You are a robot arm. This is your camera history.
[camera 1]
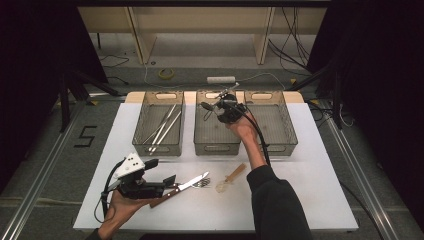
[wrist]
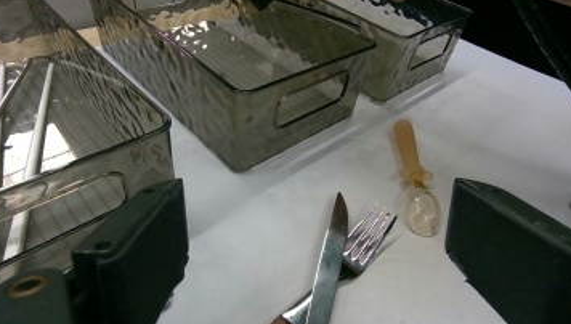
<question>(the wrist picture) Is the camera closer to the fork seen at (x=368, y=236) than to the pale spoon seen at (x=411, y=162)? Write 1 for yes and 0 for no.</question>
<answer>1</answer>
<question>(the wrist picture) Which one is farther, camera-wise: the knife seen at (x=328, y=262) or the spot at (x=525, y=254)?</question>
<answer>The knife seen at (x=328, y=262)</answer>
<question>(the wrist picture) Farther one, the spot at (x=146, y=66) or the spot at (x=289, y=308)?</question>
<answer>The spot at (x=146, y=66)</answer>
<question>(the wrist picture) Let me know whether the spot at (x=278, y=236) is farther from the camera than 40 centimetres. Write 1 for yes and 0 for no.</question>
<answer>0</answer>
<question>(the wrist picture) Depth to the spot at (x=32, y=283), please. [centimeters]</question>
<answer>6.1 centimetres</answer>
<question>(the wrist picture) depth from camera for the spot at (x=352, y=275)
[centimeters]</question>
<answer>22.3 centimetres</answer>
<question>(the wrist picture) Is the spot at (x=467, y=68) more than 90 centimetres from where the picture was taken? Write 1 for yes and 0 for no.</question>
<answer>0</answer>
